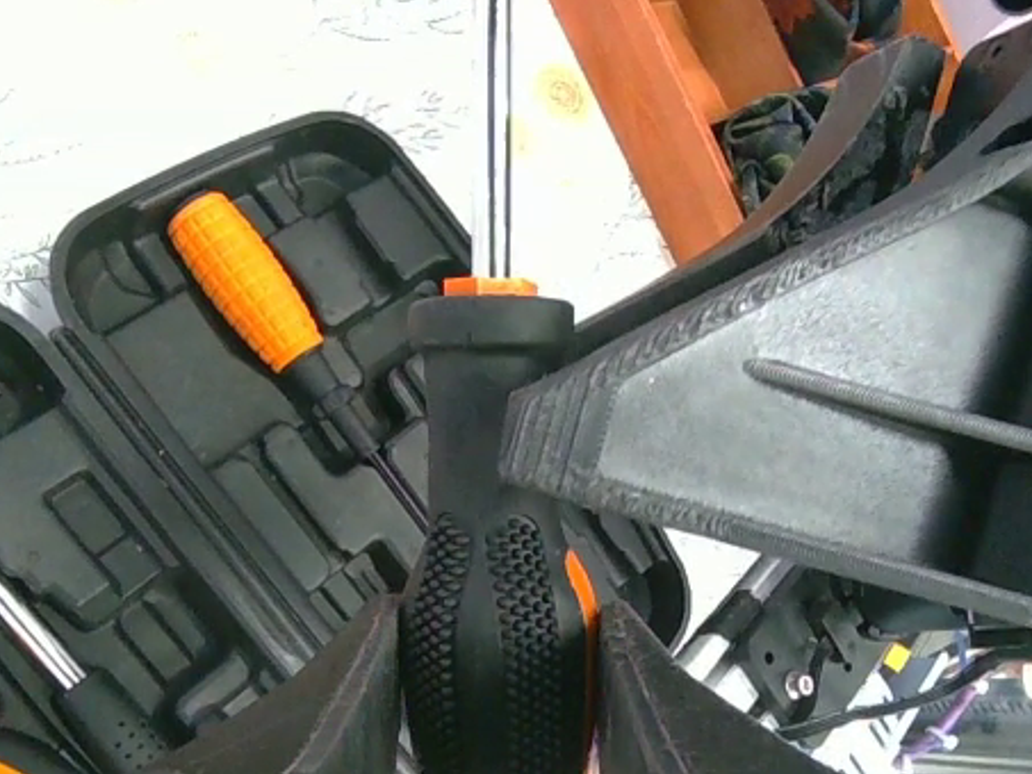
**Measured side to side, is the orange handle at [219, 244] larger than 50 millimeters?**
no

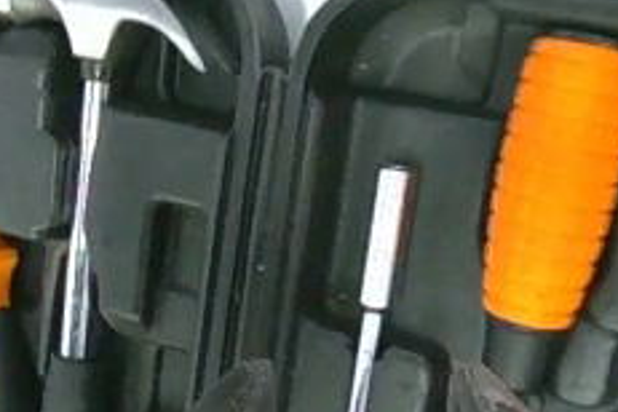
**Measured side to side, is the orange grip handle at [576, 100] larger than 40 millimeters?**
no

